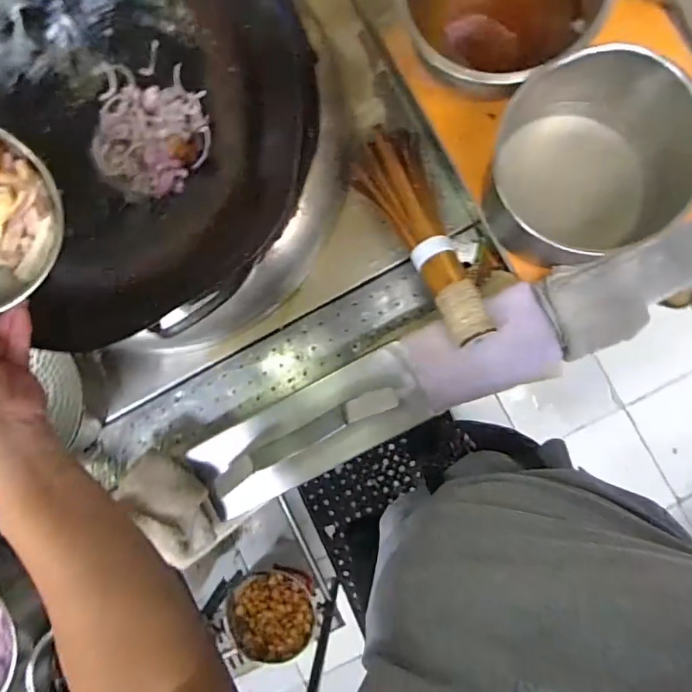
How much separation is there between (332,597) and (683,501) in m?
0.91

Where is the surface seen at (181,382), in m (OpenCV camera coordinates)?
(-0.219, 0.049, 0.640)

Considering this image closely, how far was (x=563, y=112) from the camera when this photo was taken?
18.51 inches

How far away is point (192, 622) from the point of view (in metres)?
0.36

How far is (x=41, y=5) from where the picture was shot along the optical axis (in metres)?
0.51

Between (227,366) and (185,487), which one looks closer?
(185,487)

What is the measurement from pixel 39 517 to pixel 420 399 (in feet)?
1.25

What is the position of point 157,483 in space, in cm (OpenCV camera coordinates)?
(-21.2, 15.5, 54.2)

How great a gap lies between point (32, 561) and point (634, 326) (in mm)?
600

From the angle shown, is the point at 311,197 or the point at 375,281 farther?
the point at 375,281

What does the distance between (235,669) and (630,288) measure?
4.247 ft

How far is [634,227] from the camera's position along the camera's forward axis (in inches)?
20.63

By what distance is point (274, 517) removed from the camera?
50.33 inches

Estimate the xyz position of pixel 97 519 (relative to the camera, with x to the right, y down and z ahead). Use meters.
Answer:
(-0.189, 0.132, 0.366)

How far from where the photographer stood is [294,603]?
108.9 cm

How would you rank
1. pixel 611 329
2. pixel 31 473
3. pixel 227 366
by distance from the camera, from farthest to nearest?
pixel 227 366
pixel 611 329
pixel 31 473

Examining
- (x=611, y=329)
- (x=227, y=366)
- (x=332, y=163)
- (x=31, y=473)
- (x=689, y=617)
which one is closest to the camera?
(x=689, y=617)

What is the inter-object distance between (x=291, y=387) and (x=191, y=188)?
267 millimetres

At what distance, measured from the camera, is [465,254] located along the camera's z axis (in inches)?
24.06

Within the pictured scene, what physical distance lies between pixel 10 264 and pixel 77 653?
321 mm

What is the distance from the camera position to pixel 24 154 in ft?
1.28

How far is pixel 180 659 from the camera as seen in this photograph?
342 mm
